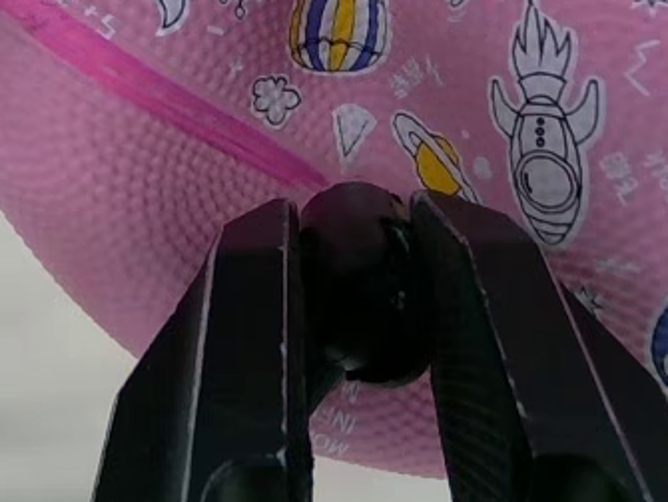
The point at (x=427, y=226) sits 9.3 cm from the camera.
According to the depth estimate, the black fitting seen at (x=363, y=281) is 8.9 cm from the camera.
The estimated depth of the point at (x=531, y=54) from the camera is 9.3 cm.
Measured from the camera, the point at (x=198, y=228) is 10.3 cm away.
